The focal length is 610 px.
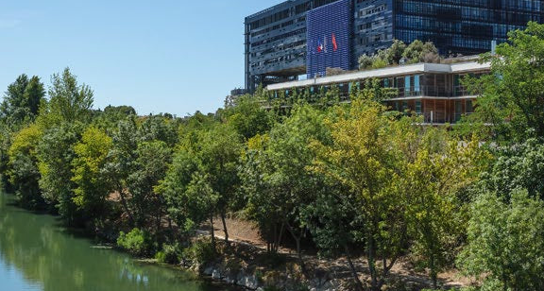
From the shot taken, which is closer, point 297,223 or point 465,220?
point 465,220

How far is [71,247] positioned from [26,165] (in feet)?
63.3

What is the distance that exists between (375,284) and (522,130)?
32.9ft

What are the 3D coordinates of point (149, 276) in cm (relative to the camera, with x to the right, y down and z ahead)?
(-790, 846, 3886)

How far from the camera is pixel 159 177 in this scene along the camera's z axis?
43349 millimetres

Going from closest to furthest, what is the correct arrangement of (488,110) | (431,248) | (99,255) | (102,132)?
(431,248)
(488,110)
(99,255)
(102,132)

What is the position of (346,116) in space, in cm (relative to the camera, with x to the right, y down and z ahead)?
(462, -182, 4004)

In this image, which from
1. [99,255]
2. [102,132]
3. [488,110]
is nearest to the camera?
[488,110]

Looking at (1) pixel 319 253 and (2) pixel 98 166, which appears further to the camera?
(2) pixel 98 166

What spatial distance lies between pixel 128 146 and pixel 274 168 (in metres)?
18.3

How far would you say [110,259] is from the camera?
143 ft

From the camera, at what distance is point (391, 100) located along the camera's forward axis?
57.9 meters

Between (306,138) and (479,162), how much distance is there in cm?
838

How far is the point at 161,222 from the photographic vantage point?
48.1 m

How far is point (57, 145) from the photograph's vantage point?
5484 cm

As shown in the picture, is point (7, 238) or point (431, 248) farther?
point (7, 238)

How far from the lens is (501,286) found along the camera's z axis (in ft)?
74.4

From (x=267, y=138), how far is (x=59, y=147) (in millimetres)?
26130

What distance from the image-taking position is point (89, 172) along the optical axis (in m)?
49.1

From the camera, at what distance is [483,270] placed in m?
23.3

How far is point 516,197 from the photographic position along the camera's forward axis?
2485 cm

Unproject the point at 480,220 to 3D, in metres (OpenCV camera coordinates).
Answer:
(7.67, 2.81, 23.95)

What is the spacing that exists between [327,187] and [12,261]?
2485cm
